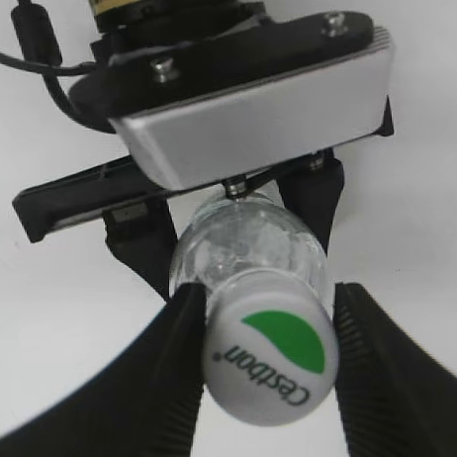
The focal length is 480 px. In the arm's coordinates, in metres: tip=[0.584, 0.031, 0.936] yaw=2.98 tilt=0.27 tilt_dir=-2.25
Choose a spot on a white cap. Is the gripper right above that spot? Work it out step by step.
White cap: pixel (271, 361)
Going straight down, the gripper lands at: (271, 321)
Gap right in the image ≈ -0.002 m
Gap up in the image ≈ -0.003 m
Image right, in the arm's axes = (cos(yaw), sin(yaw)) = (cos(2.98), sin(2.98)) = (-0.987, 0.161)
Image up, in the arm's axes = (-sin(yaw), cos(yaw)) = (-0.161, -0.987)
Move = gap right × image right + gap up × image up = -0.002 × (-0.987, 0.161) + (-0.003) × (-0.161, -0.987) = (0.002, 0.003) m
Target = tip + move = (0.584, 0.031) + (0.002, 0.003) = (0.586, 0.034) m
Length of the move = √(0.002² + 0.003²) = 0.004 m
Lined up (within 0.02 m)? 0.004 < 0.02, so yes
